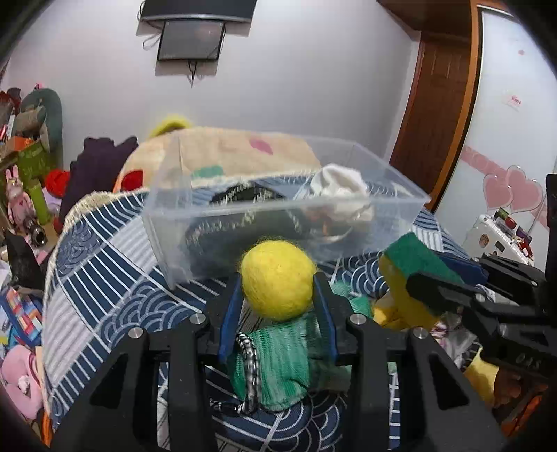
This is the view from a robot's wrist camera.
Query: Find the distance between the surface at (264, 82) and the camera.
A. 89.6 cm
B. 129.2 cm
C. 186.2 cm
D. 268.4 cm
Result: B
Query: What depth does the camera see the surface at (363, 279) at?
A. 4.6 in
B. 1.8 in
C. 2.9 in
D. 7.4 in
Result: D
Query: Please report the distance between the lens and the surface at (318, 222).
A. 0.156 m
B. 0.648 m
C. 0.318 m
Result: A
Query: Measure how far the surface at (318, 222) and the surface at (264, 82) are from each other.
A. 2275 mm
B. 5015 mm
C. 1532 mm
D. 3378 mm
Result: C
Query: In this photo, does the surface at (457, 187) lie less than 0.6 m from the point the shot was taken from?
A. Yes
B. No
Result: B
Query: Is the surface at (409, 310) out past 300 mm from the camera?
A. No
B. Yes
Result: A
